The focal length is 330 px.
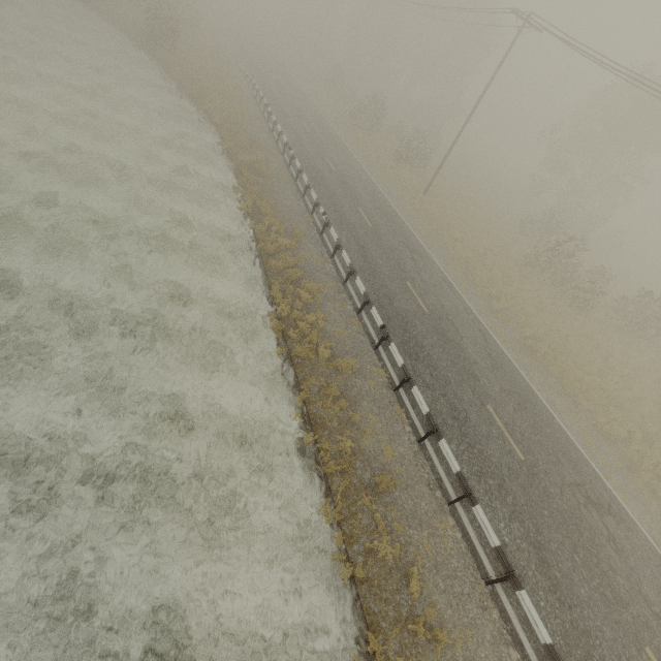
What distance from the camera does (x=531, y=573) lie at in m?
9.30

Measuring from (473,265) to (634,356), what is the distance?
11668mm

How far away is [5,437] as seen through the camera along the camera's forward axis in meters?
8.10

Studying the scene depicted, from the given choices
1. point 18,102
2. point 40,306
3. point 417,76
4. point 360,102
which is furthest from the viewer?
point 417,76

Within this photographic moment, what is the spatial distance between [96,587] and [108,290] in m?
9.04

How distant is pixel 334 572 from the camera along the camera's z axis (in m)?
8.33

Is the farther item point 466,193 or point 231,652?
point 466,193

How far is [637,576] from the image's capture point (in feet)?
33.9

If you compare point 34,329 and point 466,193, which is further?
point 466,193

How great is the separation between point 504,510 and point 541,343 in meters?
10.1

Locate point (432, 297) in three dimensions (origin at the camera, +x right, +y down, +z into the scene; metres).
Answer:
(5.34, -1.71, 17.34)

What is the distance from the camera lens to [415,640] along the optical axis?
7609 mm

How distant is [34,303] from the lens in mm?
10703

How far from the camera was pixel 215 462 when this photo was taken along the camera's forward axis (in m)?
9.31

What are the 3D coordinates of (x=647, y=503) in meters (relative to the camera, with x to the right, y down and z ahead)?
(12.40, 6.78, 12.95)

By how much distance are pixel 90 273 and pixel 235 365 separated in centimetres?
651

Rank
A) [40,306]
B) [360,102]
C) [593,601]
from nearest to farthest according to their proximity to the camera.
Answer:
[593,601], [40,306], [360,102]

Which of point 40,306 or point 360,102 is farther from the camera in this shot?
point 360,102

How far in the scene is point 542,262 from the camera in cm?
2455
